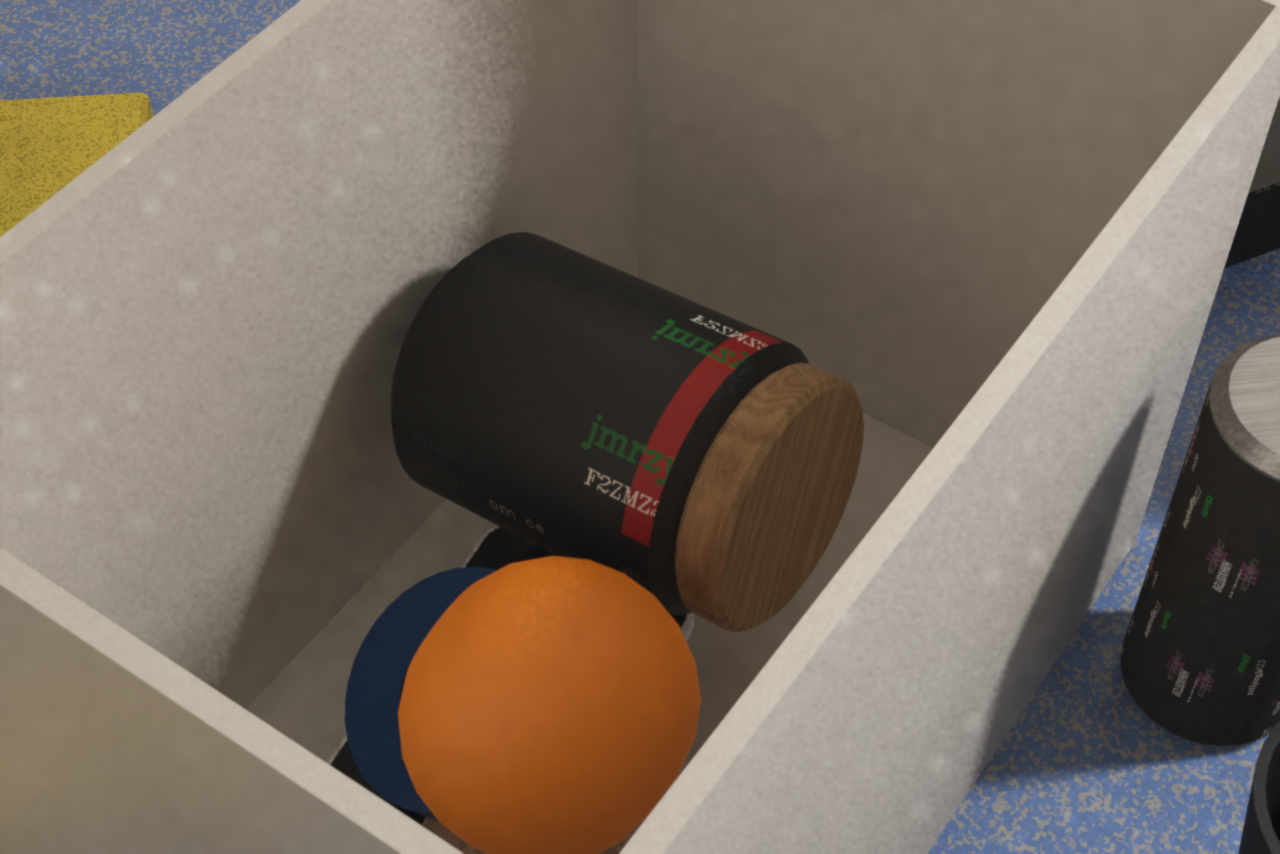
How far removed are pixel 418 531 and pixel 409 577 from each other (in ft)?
0.060

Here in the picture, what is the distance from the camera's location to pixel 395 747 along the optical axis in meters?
0.535

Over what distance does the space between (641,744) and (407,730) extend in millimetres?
56

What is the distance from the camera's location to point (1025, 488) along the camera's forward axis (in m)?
0.453

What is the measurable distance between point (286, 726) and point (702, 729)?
126 mm

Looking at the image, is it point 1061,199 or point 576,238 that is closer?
point 1061,199

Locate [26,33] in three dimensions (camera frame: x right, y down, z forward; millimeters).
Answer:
(-251, -161, 811)

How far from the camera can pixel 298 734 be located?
597 mm

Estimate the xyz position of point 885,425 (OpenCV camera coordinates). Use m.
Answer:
(0.084, -0.001, 0.674)

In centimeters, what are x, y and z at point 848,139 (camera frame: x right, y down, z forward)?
(6.3, -8.6, 59.3)

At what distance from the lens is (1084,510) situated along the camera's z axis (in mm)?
535

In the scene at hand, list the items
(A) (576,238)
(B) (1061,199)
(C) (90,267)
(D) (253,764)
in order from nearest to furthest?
(D) (253,764), (C) (90,267), (B) (1061,199), (A) (576,238)

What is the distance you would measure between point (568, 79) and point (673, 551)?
6.30 inches

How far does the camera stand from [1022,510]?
1.515 feet

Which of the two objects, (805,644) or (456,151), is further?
(456,151)

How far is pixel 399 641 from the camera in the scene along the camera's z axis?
0.547 metres

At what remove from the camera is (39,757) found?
1.432 feet

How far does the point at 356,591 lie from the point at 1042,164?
9.86 inches

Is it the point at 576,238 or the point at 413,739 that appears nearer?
the point at 413,739

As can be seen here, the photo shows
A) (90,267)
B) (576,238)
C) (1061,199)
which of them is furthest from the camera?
(576,238)

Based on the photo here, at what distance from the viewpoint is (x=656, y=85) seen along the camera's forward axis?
629 mm

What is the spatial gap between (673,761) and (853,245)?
0.219m

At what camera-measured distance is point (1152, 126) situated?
522 millimetres
